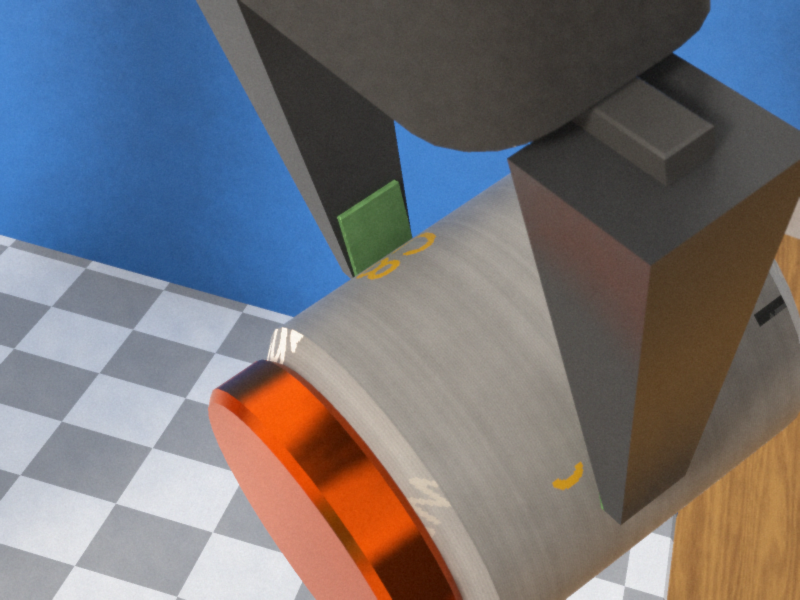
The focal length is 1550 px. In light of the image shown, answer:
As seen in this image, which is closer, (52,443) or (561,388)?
(561,388)

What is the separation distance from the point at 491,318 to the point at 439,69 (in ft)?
0.33

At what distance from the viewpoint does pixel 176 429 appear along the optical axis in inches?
29.09

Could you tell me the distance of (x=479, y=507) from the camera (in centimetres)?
28.9

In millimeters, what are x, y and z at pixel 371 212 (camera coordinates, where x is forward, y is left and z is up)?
(338, 6, 19)

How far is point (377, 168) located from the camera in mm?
334

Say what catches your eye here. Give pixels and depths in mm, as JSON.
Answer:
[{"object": "jar", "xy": [460, 425], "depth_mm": 290}]

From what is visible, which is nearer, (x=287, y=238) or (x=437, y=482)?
(x=437, y=482)

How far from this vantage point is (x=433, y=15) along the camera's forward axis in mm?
198

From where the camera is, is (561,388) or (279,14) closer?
(279,14)

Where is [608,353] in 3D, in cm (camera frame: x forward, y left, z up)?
(24.0, -3.2, -0.8)

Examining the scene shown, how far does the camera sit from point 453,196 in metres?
0.79

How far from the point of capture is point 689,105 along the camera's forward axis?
22.4 cm

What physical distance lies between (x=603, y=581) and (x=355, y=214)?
1.329ft

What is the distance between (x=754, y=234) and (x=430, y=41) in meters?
0.06

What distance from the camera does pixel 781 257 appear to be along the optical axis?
293.3cm

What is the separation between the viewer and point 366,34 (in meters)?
0.21

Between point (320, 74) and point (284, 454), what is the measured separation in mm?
77
